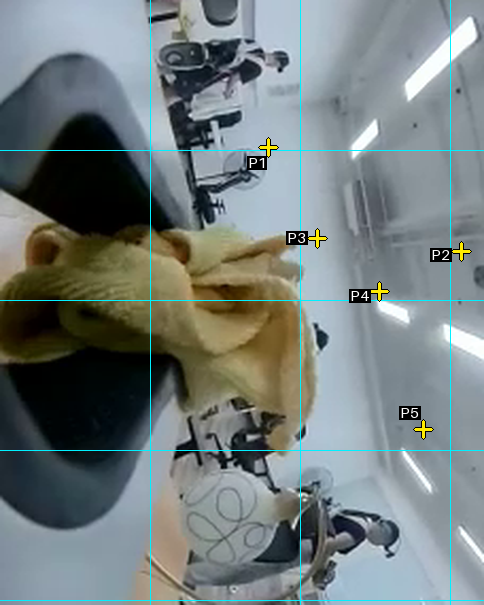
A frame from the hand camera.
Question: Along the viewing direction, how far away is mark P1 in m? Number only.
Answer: 5.49

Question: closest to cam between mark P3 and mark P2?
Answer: mark P2

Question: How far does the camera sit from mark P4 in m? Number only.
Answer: 5.30

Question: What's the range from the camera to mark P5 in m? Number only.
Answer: 5.03

